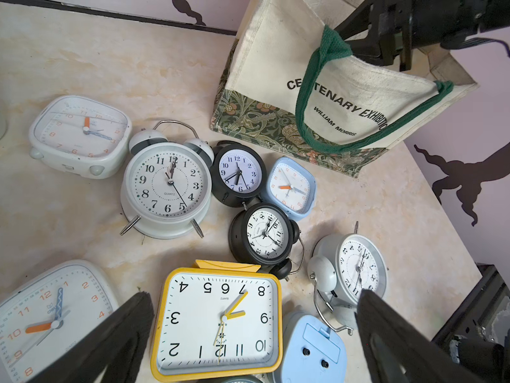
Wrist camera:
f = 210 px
Q1. Vertically, in the gripper's view, how far is the yellow clock at (217, 321) from the jaws' center line?
A1. Down 6.3 inches

